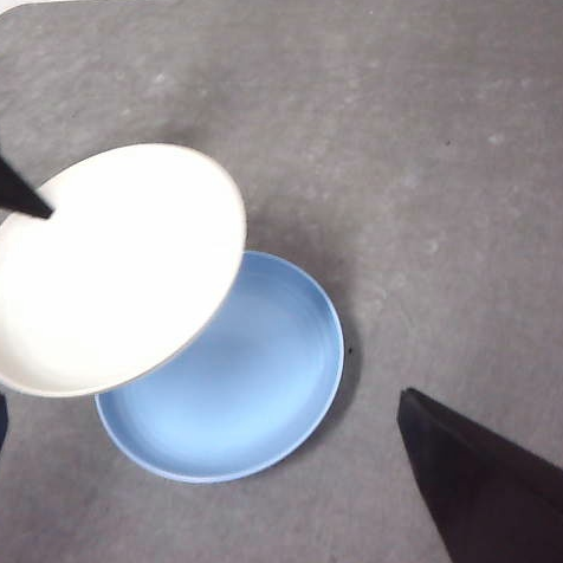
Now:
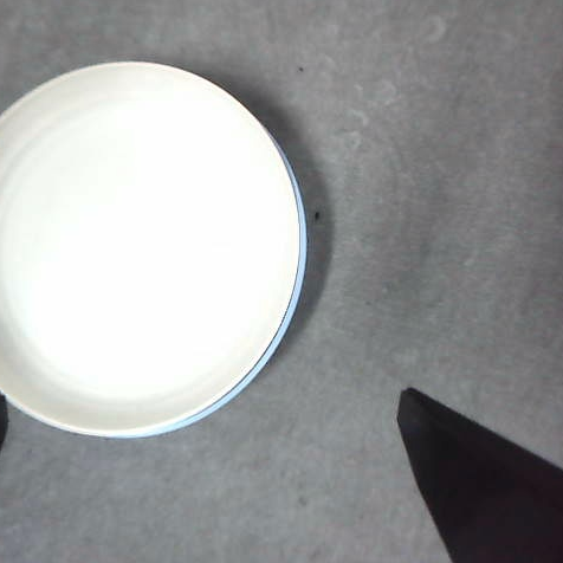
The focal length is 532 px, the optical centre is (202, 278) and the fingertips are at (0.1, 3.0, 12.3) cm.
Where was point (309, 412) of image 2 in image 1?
[341, 488]
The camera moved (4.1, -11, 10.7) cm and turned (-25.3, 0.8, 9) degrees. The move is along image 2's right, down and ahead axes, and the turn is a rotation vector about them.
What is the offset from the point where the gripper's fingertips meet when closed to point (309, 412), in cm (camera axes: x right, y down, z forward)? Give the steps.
Same point in image 1: (341, 488)
Lens distortion: small
Corrected for the turn = (341, 488) rotated by (25.3, -0.8, -9) degrees = (336, 222)
Shift in y = 222 − 412 = -190 px
Pixels from centre = 222 − 278 = -56 px
Depth = (focal length × move down − pixels from centre × move ahead) / shift = (532 × (-11) − (-56) × 10.7) / (-190) = (-5852 − (-599.2)) / (-190) = -5252.8 / (-190) = 27.6 cm
Right of the camera = (x − centre x) × depth / focal length = (309 − 202) × 27.6 / 532 = 5.6 cm
Down from the camera = (y − centre y) × depth / focal length = (412 − 278) × 27.6 / 532 = 7.0 cm
Offset = (right, down, depth) − fingertips = (5.6, 7.0, 27.6) − (0.1, 3.0, 12.3) = (5.5, 4.0, 15.3) cm
Between the fingers? no
